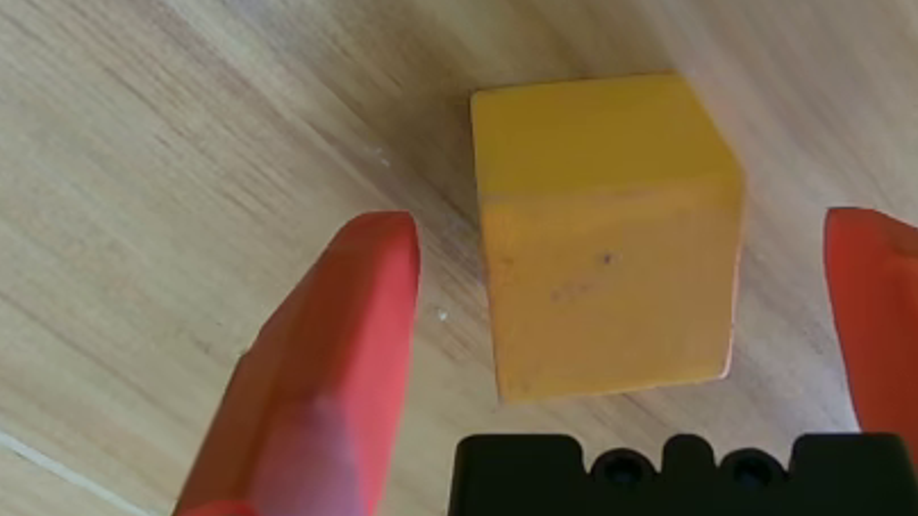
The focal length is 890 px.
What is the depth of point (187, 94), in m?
0.15
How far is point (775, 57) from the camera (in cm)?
16.5
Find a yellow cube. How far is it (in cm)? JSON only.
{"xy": [610, 182], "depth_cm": 13.1}
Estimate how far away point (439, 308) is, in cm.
18.1
